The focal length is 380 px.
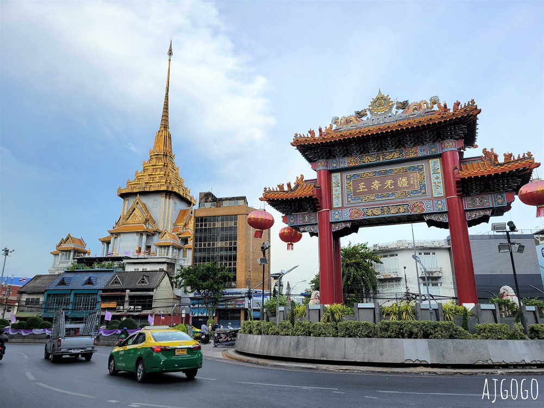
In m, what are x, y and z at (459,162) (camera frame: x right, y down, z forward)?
(8.53, -1.89, 17.30)

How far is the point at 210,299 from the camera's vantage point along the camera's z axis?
55.3 meters

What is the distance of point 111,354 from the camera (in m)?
12.3

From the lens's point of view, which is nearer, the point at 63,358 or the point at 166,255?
the point at 63,358

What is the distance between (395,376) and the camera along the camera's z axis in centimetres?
1157

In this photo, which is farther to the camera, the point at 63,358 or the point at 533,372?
the point at 63,358

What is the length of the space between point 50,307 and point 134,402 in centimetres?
5677

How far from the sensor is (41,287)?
186 ft

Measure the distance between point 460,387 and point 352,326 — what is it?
16.6 ft

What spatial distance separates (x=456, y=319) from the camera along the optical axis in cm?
1427

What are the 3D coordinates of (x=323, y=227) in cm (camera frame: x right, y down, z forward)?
(251, 116, 1856)

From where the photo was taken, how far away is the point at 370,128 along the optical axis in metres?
18.0

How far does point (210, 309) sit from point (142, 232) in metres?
23.4

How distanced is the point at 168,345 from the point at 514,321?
12.8 meters

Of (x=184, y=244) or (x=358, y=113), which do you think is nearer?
(x=358, y=113)

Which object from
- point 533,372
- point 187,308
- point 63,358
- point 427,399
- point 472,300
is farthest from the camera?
point 187,308

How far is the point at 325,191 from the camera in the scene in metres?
19.1

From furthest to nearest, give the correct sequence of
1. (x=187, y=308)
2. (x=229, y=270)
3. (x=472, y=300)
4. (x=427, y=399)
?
1. (x=229, y=270)
2. (x=187, y=308)
3. (x=472, y=300)
4. (x=427, y=399)

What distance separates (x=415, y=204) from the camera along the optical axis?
56.7 ft

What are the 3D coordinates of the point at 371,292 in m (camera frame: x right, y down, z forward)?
(12.73, 11.28, 48.50)

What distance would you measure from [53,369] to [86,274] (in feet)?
161

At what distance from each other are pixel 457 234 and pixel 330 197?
233 inches

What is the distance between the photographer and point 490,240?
59.8 m
